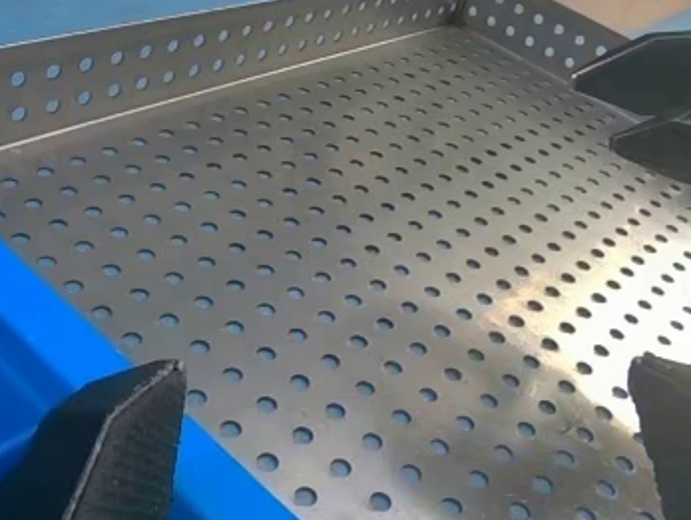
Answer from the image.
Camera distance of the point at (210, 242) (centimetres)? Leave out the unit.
30.0
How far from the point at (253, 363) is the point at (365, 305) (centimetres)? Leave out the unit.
5.5
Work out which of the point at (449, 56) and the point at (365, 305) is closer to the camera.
point at (365, 305)
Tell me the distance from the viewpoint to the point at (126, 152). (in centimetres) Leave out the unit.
33.2
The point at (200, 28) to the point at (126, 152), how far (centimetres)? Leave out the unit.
7.4
